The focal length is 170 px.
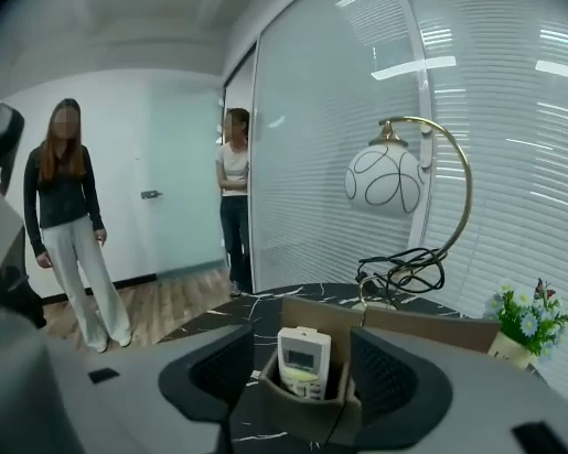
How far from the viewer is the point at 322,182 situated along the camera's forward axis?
0.688m

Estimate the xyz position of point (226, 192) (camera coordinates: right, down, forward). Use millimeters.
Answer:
(-502, -309, 1437)

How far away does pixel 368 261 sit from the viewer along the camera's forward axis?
305mm

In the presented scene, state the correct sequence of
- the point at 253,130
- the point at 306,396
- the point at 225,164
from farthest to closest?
the point at 225,164 > the point at 253,130 > the point at 306,396

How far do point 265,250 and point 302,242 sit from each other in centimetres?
43.5

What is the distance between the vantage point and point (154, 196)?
1.629 metres

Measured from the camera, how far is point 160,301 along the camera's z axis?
1394 mm

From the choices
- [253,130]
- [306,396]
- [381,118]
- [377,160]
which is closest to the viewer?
[306,396]

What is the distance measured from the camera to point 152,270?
1710 mm

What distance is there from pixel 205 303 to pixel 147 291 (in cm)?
80.7

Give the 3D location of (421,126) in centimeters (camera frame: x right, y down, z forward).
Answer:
(36.1, -28.6, 33.7)

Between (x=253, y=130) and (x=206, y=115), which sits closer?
(x=253, y=130)

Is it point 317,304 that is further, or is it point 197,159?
point 197,159

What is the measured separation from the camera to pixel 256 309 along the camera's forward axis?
14.86 inches

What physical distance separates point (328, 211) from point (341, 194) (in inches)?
3.62

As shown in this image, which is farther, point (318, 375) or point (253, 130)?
point (253, 130)

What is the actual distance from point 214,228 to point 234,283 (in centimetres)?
78.4

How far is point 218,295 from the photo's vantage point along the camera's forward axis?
62.11 inches

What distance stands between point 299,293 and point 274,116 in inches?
39.21

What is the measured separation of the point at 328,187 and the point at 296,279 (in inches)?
21.04

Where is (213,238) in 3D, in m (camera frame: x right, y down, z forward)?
(-0.919, 0.138, 2.095)

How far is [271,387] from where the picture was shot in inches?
4.65

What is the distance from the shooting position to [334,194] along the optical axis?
2.108 feet
